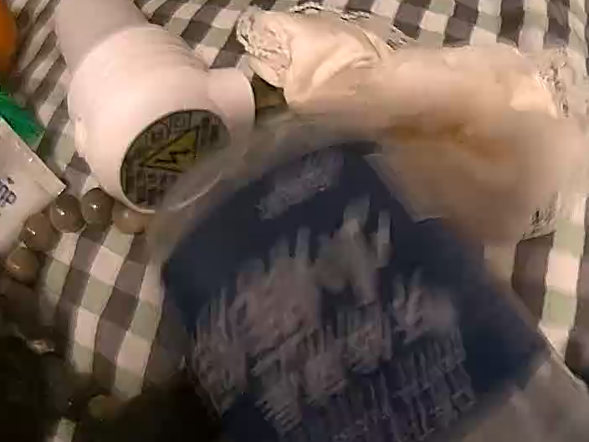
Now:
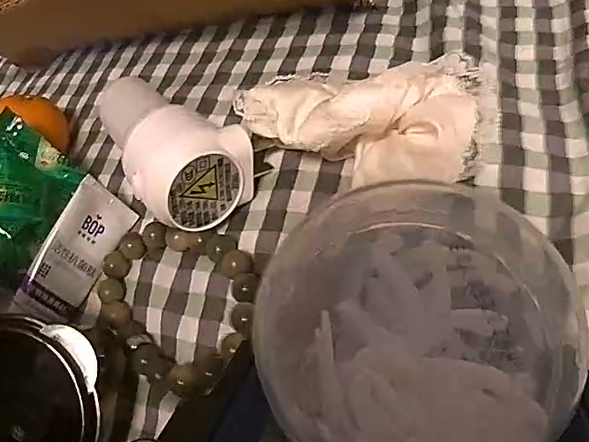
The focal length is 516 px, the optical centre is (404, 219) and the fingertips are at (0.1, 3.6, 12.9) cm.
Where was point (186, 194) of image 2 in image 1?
[148, 162]
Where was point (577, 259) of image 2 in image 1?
out of view
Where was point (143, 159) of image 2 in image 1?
[96, 99]
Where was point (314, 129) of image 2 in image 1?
[341, 96]
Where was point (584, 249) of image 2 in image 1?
out of view
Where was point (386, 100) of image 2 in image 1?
[453, 81]
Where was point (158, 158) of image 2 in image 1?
[118, 102]
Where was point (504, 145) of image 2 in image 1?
out of view
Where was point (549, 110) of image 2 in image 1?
out of view
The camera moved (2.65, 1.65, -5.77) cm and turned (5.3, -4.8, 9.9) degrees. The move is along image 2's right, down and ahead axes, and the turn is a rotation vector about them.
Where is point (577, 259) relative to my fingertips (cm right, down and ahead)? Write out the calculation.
Match in image 1: out of view, so can't triangulate
Estimated depth ≈ 17.0 cm
Right of the camera ≈ 5.9 cm
Down from the camera ≈ 1.4 cm
From the fingertips = (right, down, depth) − fingertips = (5.9, 1.4, 17.0) − (0.1, 3.6, 12.9) = (5.8, -2.2, 4.1) cm
If I closed now, would that point be between the fingertips? no
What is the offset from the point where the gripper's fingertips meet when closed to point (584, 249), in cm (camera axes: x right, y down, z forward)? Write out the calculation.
Match in image 1: out of view, so can't triangulate
Estimated depth ≈ 17.2 cm
Right of the camera ≈ 6.3 cm
Down from the camera ≈ 1.0 cm
From the fingertips = (right, down, depth) − fingertips = (6.3, 1.0, 17.2) − (0.1, 3.6, 12.9) = (6.2, -2.6, 4.3) cm
If I closed now, would that point be between the fingertips? no
